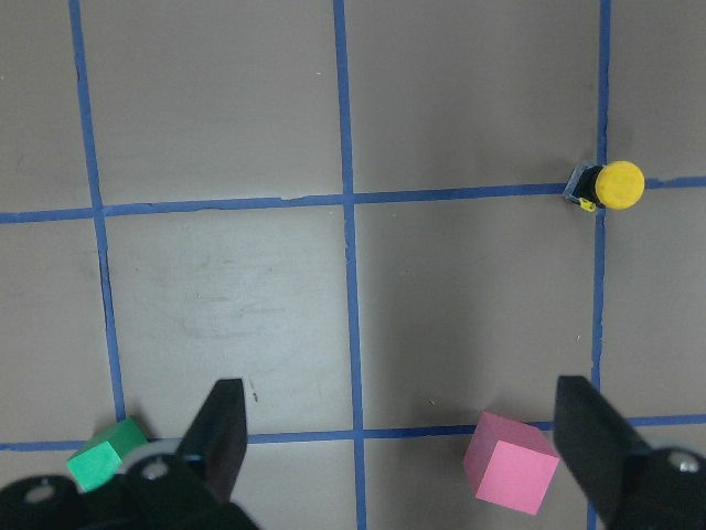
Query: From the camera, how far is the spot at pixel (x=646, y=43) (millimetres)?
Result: 469 millimetres
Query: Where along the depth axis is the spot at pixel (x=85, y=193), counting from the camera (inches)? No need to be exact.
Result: 19 inches
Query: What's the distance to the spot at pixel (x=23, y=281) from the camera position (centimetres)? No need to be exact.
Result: 50 centimetres
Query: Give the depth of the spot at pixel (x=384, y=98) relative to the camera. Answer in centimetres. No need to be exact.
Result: 48 centimetres
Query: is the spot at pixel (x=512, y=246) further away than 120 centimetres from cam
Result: no
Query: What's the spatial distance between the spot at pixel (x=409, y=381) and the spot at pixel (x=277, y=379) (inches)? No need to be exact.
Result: 5 inches
